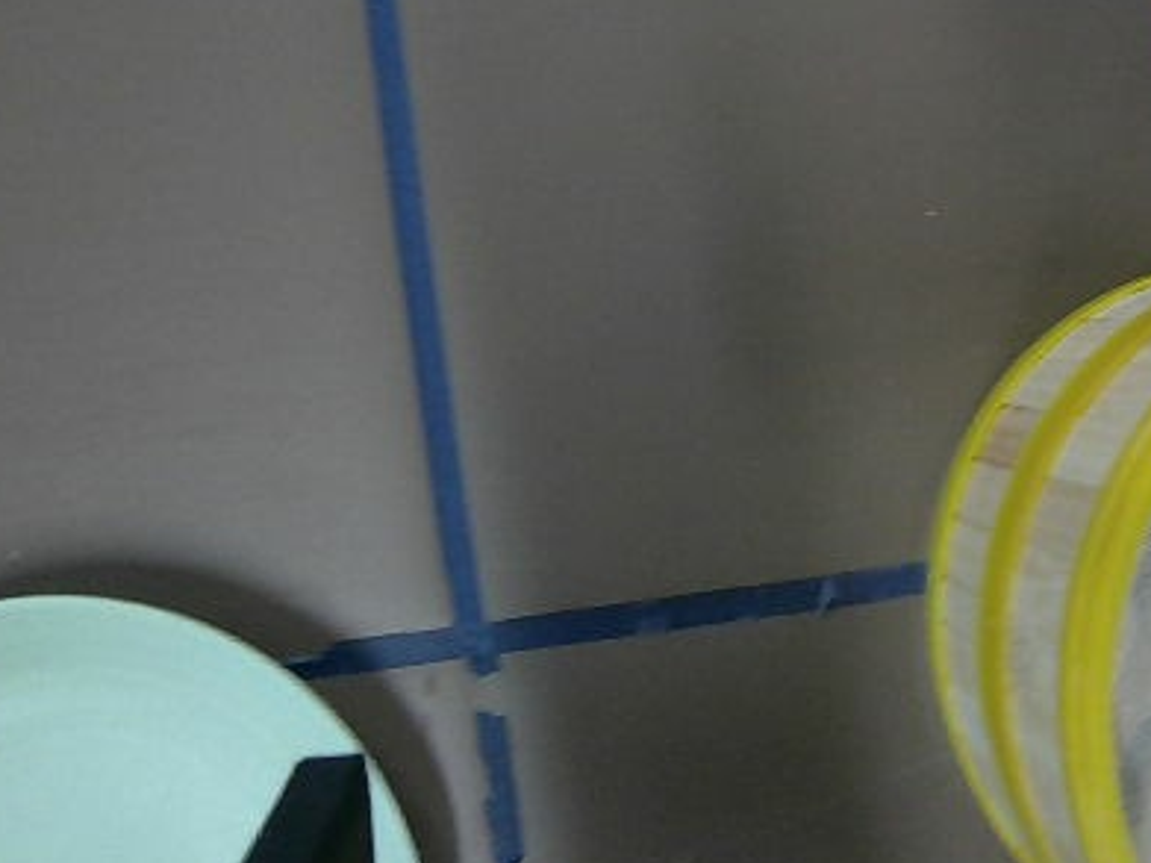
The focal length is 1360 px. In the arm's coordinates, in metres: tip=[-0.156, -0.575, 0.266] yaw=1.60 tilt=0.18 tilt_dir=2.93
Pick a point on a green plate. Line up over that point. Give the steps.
Green plate: pixel (27, 790)
Where the gripper would land: (684, 531)
Offset right in the picture ≈ -0.203 m
Offset up in the picture ≈ -0.072 m
Picture right, in the arm's axes = (cos(yaw), sin(yaw)) = (cos(1.60), sin(1.60)) = (-0.029, 1.000)
Picture up, in the arm's axes = (-sin(yaw), cos(yaw)) = (-1.000, -0.029)
Move = offset right × picture right + offset up × picture up = -0.203 × (-0.029, 1.000) + (-0.072) × (-1.000, -0.029) = (0.078, -0.201) m
New position = tip + move = (-0.156, -0.575) + (0.078, -0.201) = (-0.078, -0.776) m
Length of the move = √(0.078² + (-0.201)²) = 0.216 m
Lined up to begin with (within 0.02 m)? 0.216 ≥ 0.02, so no
